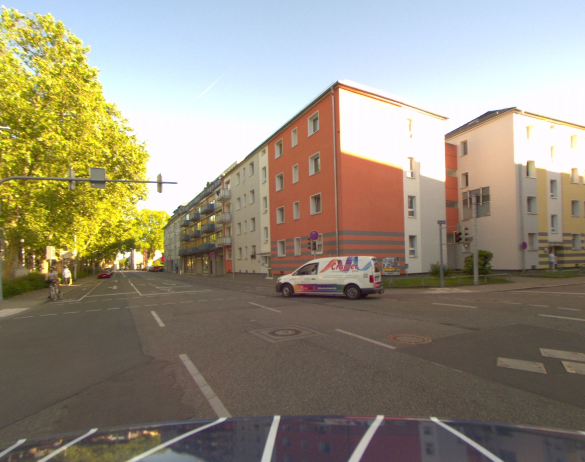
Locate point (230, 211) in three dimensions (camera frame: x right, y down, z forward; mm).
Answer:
(-7886, -2324, 37938)

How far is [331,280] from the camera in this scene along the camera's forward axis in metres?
12.7

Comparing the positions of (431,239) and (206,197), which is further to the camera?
(206,197)

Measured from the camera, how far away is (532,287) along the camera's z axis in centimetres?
1732

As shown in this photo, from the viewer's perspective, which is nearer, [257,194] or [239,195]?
[257,194]

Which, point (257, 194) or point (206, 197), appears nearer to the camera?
point (257, 194)

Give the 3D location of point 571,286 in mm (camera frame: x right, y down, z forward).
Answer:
(16004, 3290, 18241)

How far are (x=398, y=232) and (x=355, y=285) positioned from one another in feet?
33.3

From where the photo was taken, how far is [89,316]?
33.7ft

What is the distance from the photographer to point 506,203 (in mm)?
24173

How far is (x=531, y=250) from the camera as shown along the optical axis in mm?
24239

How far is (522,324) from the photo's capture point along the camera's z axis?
299 inches

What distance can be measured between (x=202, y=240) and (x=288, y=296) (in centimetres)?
3622

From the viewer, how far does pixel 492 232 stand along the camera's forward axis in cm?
2493

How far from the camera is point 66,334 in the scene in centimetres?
735

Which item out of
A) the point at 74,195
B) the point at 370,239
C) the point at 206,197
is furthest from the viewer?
the point at 206,197

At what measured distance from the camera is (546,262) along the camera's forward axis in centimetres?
2449

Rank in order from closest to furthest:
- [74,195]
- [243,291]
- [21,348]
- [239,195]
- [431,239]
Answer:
[21,348] < [243,291] < [431,239] < [74,195] < [239,195]

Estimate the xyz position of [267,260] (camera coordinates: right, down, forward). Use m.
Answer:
(-2.56, 2.88, 28.81)

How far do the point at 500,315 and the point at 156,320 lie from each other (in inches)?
399

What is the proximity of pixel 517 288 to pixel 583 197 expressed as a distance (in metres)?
17.0

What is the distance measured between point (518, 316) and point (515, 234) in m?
18.0

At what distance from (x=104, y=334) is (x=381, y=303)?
9.50 m
